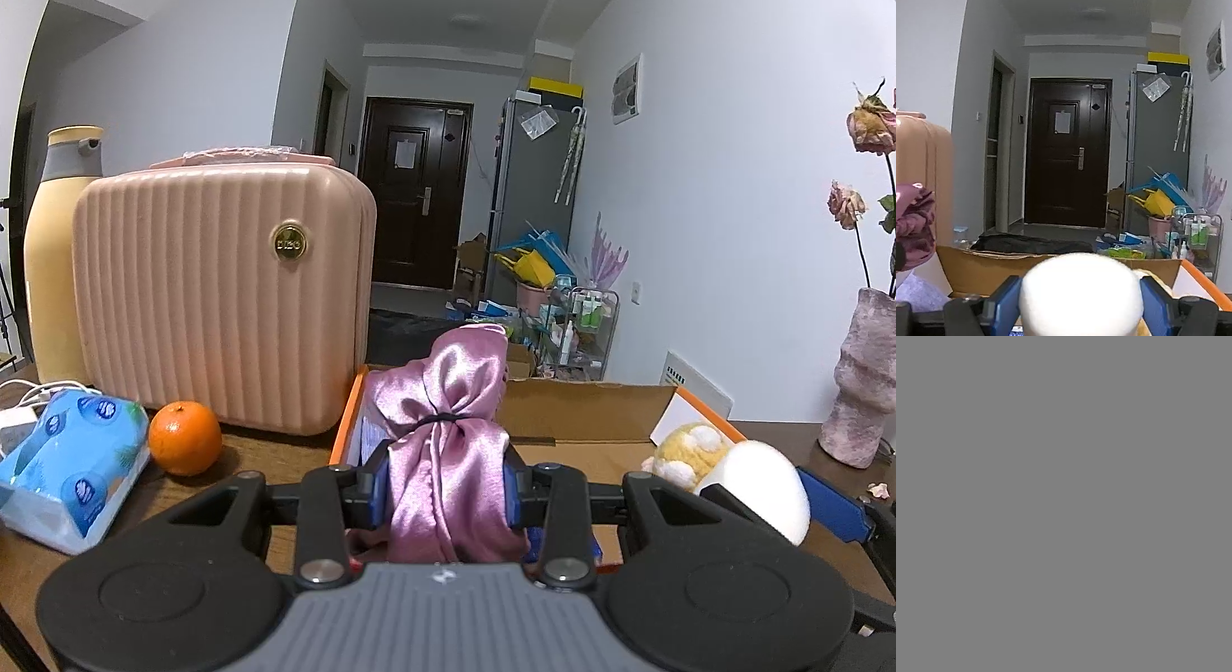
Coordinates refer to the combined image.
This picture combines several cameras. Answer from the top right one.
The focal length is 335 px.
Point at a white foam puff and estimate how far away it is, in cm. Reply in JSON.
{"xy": [1080, 311], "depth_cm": 11.8}
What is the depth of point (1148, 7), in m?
3.093
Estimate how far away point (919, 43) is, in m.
2.410
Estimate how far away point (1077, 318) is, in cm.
11.5
